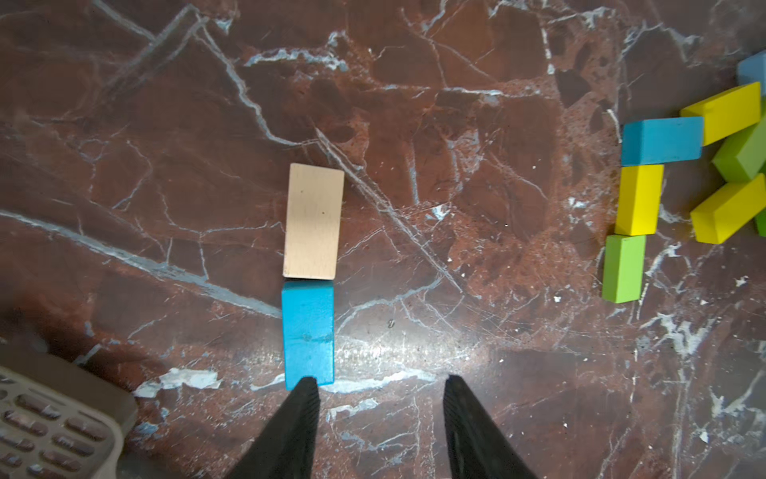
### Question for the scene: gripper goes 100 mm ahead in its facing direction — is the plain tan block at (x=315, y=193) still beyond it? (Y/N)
N

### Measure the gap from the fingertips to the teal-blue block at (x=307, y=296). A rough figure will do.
76 mm

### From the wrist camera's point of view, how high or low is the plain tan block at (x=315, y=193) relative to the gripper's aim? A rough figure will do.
42 mm up

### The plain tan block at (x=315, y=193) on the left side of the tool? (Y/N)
Y

